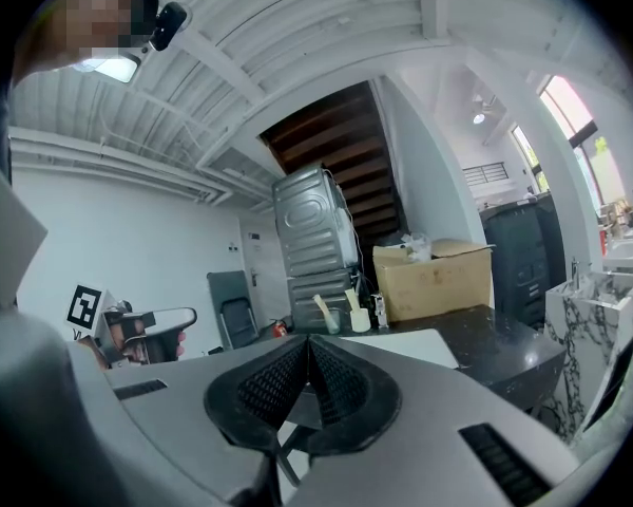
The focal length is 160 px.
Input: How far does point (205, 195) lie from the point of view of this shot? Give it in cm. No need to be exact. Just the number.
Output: 201
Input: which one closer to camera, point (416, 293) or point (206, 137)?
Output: point (416, 293)
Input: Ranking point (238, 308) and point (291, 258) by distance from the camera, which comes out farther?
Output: point (238, 308)
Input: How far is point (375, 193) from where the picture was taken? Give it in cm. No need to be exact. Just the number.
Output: 215
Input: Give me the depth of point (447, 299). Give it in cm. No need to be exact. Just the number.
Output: 60
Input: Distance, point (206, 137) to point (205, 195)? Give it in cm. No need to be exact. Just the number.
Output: 89
